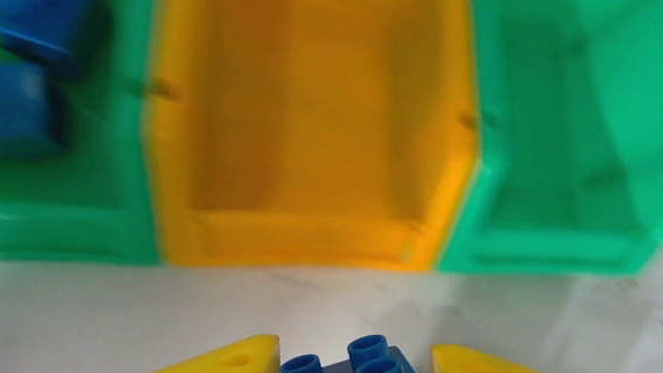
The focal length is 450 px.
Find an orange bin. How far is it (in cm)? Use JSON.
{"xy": [314, 122], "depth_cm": 24.5}
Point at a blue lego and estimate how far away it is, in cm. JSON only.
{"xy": [24, 105], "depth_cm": 18.5}
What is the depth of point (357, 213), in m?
0.241
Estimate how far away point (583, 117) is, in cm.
27.3
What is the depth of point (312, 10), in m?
0.257
